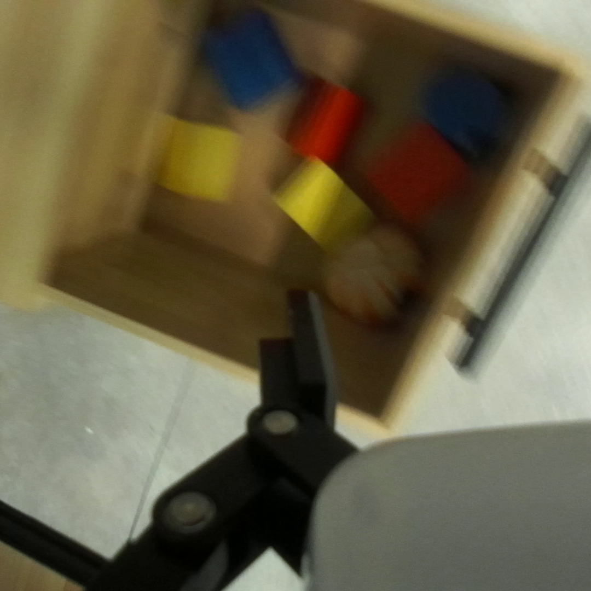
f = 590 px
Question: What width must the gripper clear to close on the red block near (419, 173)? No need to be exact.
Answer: about 0.04 metres

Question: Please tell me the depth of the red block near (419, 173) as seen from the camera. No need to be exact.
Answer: about 0.31 metres

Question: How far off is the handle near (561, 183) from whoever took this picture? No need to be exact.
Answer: about 0.27 metres

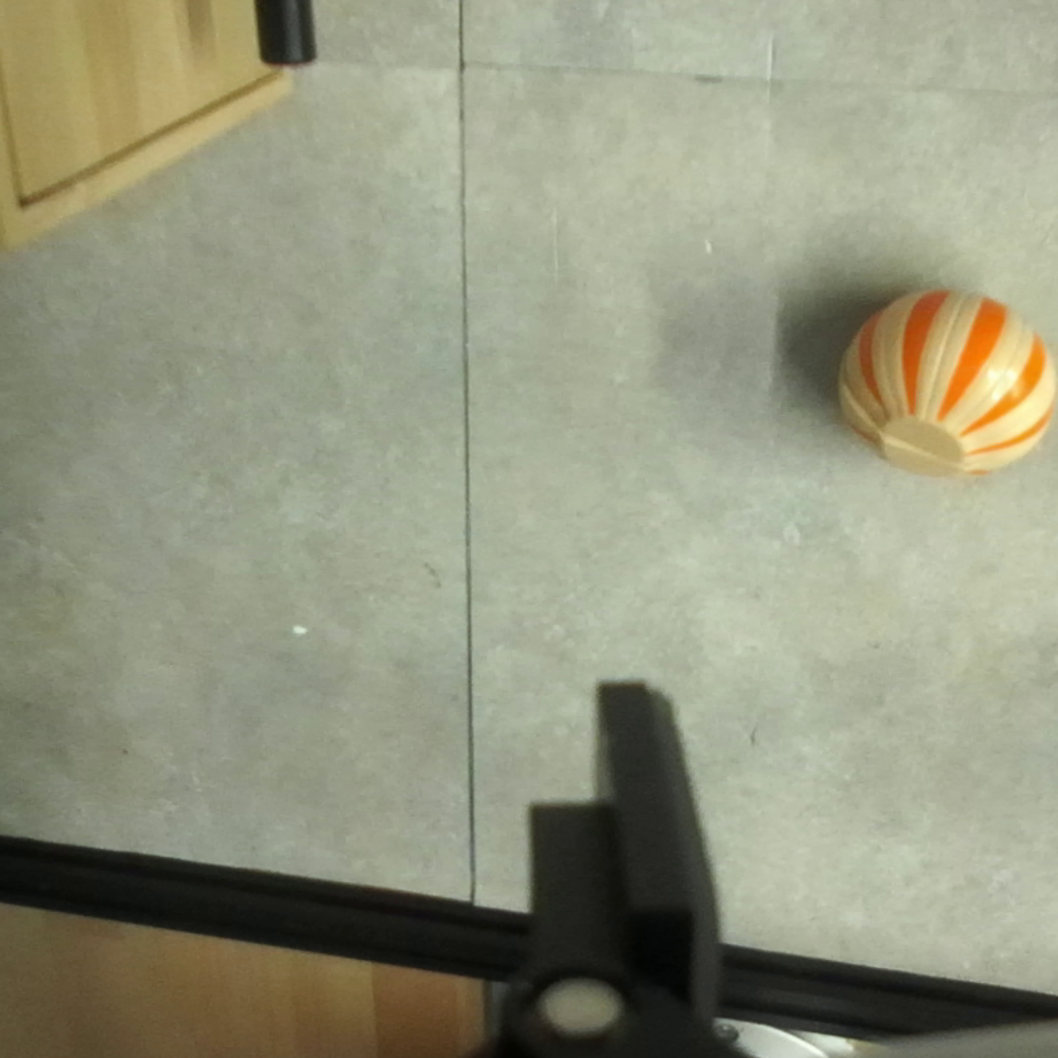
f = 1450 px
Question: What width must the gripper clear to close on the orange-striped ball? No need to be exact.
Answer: about 0.05 metres

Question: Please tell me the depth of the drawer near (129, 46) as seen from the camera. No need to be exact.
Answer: about 0.30 metres

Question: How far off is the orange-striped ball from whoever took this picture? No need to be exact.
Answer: about 0.36 metres

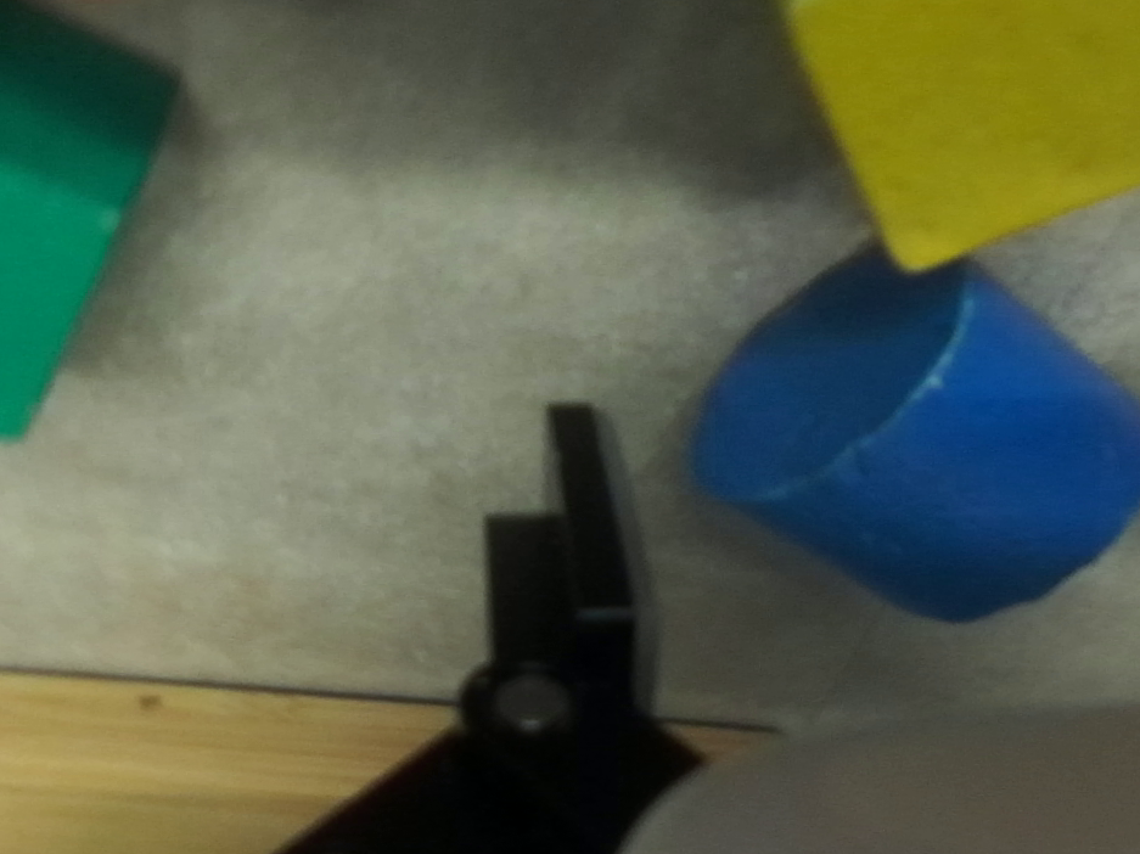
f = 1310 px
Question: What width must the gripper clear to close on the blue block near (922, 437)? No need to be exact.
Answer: about 0.05 metres

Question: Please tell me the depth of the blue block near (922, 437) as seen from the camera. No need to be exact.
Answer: about 0.15 metres

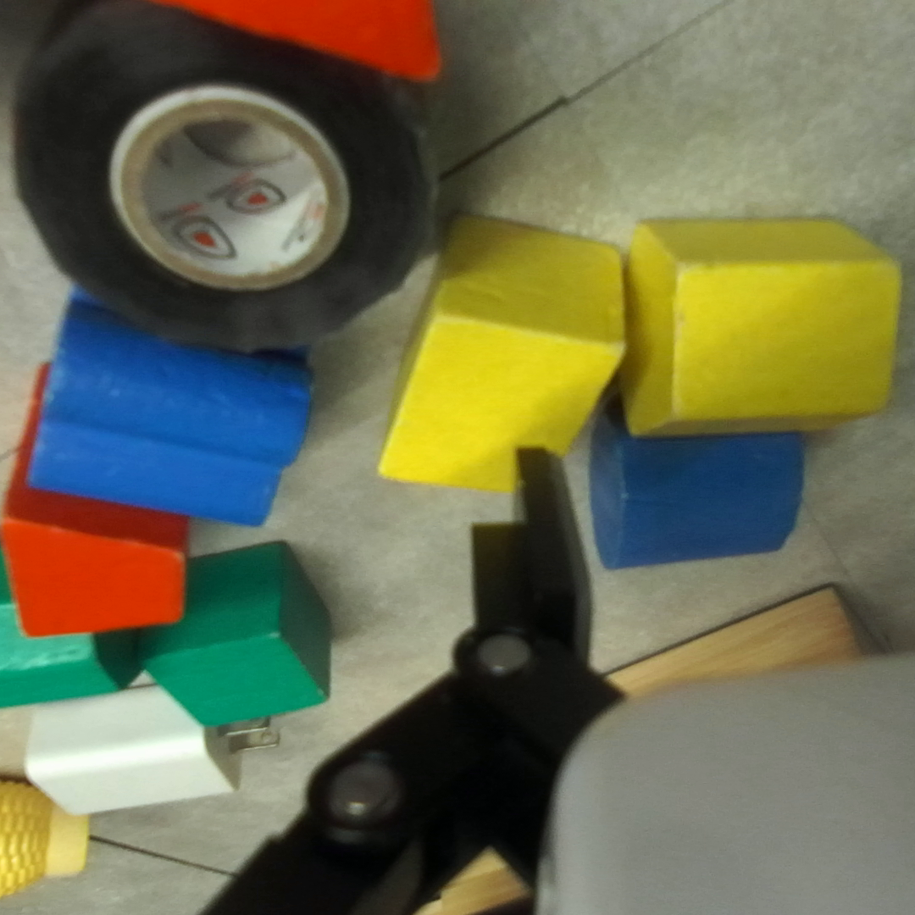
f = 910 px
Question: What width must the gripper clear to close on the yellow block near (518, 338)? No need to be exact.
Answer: about 0.03 metres

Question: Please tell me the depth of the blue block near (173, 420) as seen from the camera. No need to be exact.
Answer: about 0.15 metres

